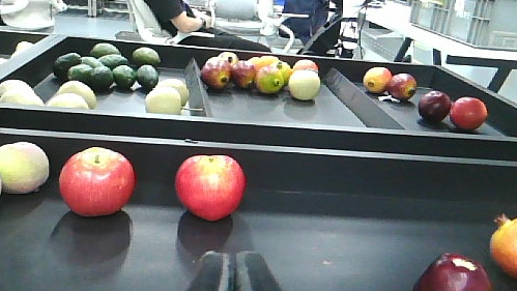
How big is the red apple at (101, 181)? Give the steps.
Real size ≈ 10.0 cm
Edges: (59, 181), (135, 181)
Apparent size = 135 - 59 = 76 px
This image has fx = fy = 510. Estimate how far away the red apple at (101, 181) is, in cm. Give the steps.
Distance from the camera = focal length · real size / apparent size = 510 · 10.0 / 76 = 67.1 cm
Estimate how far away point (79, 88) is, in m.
1.046
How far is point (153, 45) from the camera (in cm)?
157.6
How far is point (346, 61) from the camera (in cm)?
161.5
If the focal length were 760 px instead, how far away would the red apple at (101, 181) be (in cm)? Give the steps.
Distance from the camera = focal length · real size / apparent size = 760 · 10.0 / 76 = 100.0 cm
